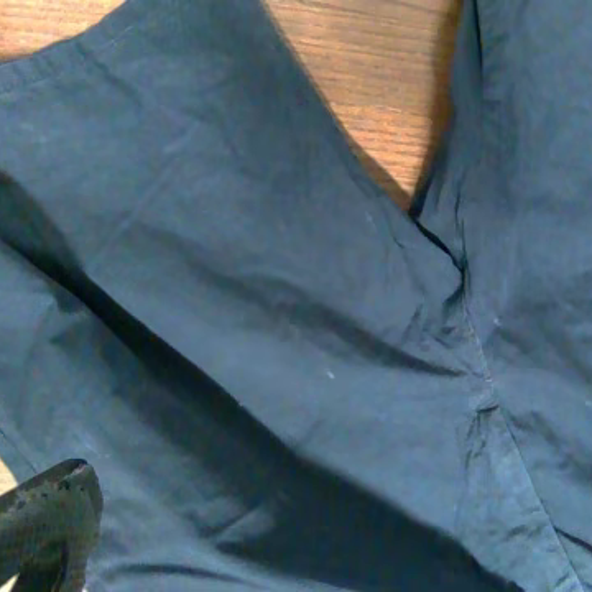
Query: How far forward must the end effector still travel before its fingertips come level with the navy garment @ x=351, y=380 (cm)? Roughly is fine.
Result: 18 cm.
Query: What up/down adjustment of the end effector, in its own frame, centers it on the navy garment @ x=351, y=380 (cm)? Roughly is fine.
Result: 10 cm down.
